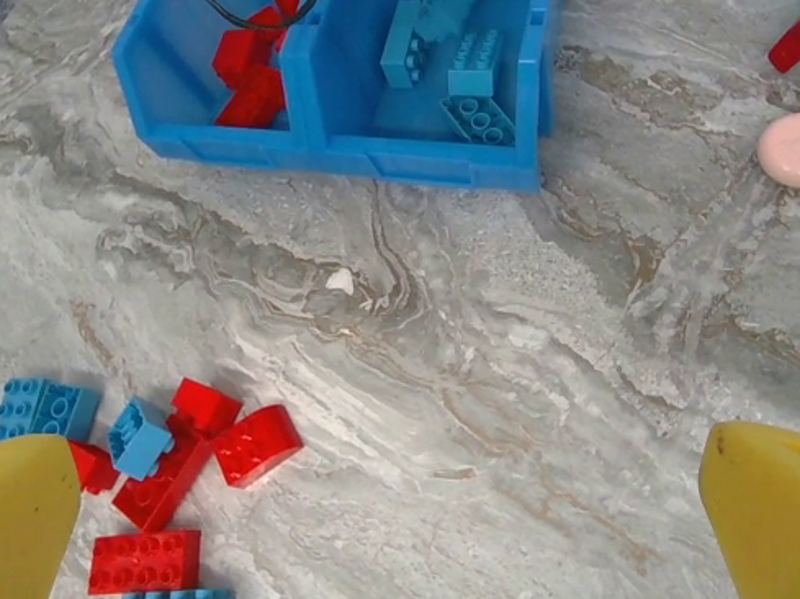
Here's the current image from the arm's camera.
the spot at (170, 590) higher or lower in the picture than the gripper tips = lower
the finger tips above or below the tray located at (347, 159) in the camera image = below
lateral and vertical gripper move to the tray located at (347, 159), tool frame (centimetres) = 2.3 to the left and 7.8 down
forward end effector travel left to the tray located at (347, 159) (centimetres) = 34.1
